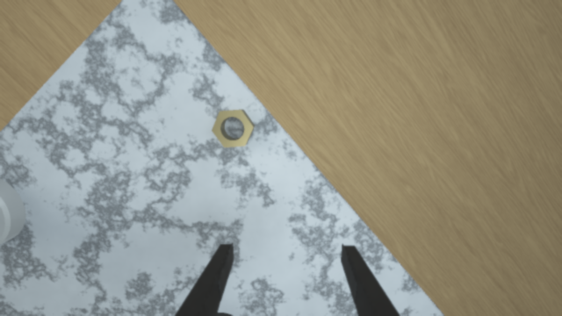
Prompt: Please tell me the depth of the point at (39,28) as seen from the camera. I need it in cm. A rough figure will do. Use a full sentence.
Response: Relative to the camera, the point at (39,28) sits at a depth of 94 cm.

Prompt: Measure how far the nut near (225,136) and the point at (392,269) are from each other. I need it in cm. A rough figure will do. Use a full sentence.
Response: Taking depth into account, the nut near (225,136) and the point at (392,269) are 27 cm apart.

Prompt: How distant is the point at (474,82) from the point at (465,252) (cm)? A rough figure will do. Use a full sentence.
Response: A string stretched from the point at (465,252) to the point at (474,82) would measure 79 cm.

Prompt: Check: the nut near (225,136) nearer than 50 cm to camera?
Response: yes

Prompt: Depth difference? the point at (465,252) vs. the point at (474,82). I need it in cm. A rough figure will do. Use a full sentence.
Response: The depth gap between the point at (474,82) and the farther point at (465,252) is 17 cm.

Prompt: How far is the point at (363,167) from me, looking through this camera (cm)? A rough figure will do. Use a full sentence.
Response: The distance from the camera to the point at (363,167) is 108 cm.

